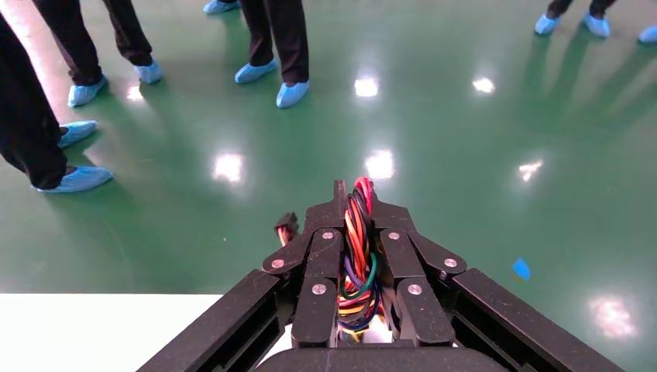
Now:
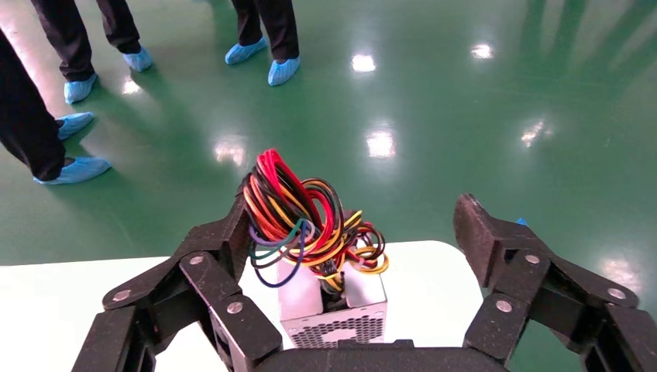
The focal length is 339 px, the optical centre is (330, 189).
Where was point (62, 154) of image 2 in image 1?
[64, 163]
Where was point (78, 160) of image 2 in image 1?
[80, 168]
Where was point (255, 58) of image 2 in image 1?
[264, 79]
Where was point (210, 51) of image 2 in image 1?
[220, 69]
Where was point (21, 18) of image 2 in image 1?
[34, 24]
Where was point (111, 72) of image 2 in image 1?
[121, 82]
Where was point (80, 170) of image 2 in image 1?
[81, 180]
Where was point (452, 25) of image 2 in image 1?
[458, 59]
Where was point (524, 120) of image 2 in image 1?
[524, 158]
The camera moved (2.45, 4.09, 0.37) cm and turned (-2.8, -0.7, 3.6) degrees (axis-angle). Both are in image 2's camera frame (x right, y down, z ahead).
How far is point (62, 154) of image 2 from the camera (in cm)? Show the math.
Same point in image 1: (64, 163)
Lens distortion: small
Without the rotation = (64, 163) rotated by (2.8, 0.7, -3.6) degrees = (68, 163)
Shift in y = 163 - 154 = 9 px, too small to triangulate
Estimated depth ~ 142.9 cm
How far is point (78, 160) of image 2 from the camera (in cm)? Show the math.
Same point in image 1: (80, 168)
Lens distortion: small
Without the rotation = (80, 168) rotated by (2.8, 0.7, -3.6) degrees = (84, 167)
Shift in y = 167 - 160 = 7 px, too small to triangulate
Estimated depth ~ 147.1 cm
